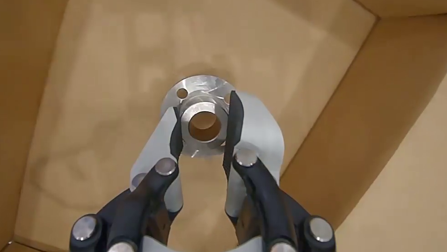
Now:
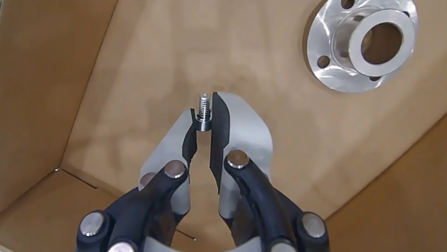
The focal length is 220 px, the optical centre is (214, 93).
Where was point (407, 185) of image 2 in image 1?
hidden
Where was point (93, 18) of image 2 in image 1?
[21, 128]
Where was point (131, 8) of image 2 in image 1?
[52, 110]
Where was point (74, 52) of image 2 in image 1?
[8, 155]
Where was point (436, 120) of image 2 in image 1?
[294, 153]
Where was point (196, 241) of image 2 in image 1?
out of view
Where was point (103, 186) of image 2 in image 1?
[54, 249]
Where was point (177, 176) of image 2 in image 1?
on the gripper
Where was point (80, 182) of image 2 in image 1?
[33, 249]
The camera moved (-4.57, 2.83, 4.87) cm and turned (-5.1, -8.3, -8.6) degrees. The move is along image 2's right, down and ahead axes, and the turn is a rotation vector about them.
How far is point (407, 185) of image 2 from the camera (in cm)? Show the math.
Match in image 1: hidden, so can't triangulate
Estimated depth: about 11.9 cm
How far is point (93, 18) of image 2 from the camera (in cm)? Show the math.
Match in image 1: (21, 128)
Lens distortion: too large to triangulate
Estimated depth: about 10.5 cm
